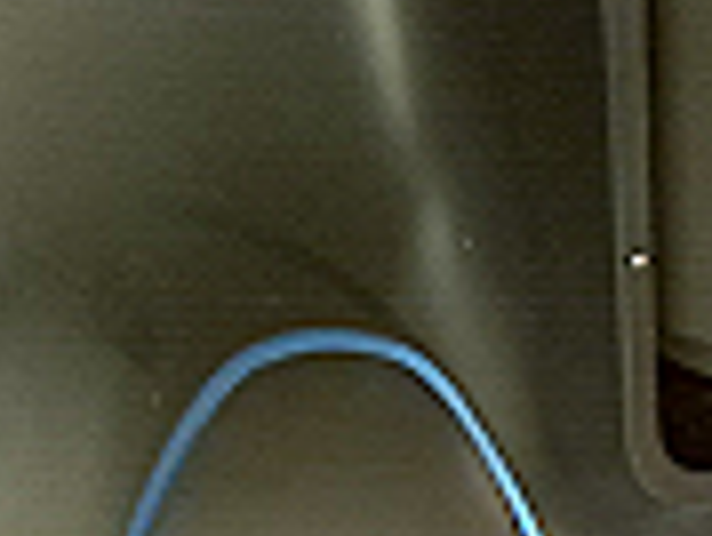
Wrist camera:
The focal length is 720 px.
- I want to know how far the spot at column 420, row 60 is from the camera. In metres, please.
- Around 0.163 metres.
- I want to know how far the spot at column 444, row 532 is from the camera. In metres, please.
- Around 0.182 metres.
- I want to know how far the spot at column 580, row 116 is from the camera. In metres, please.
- Around 0.149 metres.
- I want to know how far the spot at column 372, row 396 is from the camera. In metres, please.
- Around 0.168 metres.
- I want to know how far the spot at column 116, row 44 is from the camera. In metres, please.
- Around 0.142 metres.
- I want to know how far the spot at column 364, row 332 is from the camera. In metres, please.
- Around 0.153 metres.
